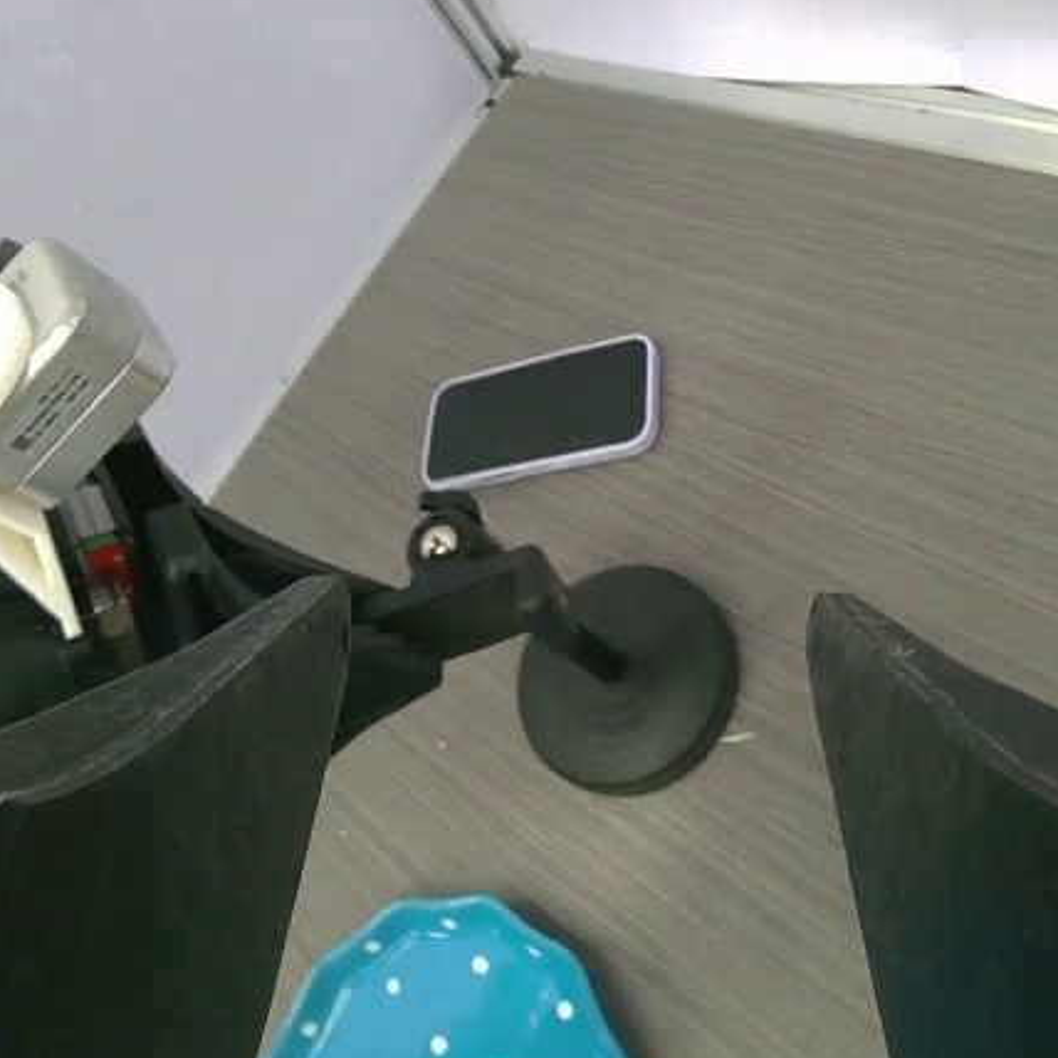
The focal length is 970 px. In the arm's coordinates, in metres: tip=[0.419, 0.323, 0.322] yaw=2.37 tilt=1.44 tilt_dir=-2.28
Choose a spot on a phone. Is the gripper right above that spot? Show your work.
Phone: at (579, 406)
Going straight down, the gripper lands at: (928, 897)
Offset right in the image ≈ -0.144 m
Offset up in the image ≈ 0.269 m
Image right, in the arm's axes = (cos(yaw), sin(yaw)) = (cos(2.37), sin(2.37)) = (-0.717, 0.697)
Image up, in the arm's axes = (-sin(yaw), cos(yaw)) = (-0.697, -0.717)
Move = offset right × image right + offset up × image up = -0.144 × (-0.717, 0.697) + 0.269 × (-0.697, -0.717) = (-0.084, -0.293) m
Target = tip + move = (0.419, 0.323) + (-0.084, -0.293) = (0.335, 0.030) m
Distance to move = √((-0.084)² + (-0.293)²) = 0.305 m
Lined up (within 0.02 m)? 0.305 ≥ 0.02, so no
